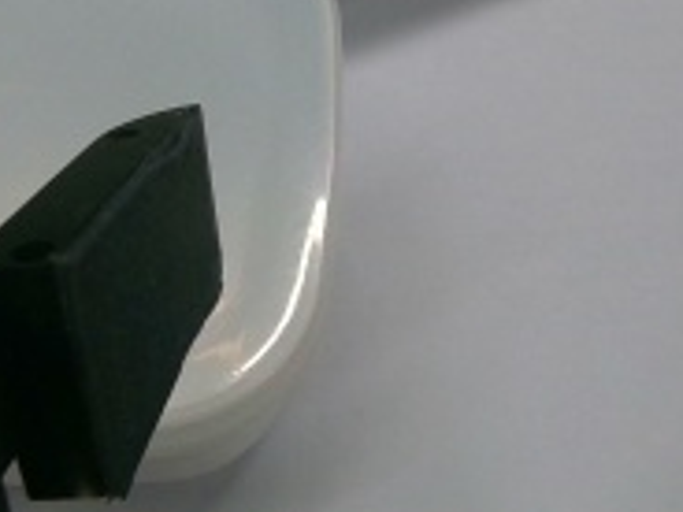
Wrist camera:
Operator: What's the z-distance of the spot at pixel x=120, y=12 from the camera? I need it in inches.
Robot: 6.4
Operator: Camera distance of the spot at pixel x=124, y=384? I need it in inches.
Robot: 3.2
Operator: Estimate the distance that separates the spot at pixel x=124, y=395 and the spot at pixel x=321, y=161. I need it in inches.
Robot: 3.3
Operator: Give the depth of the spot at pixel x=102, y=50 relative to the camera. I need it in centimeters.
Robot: 16.2
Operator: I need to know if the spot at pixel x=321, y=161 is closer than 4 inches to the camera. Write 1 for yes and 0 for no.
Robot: 0
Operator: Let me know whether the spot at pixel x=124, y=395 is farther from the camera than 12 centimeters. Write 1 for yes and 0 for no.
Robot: 0
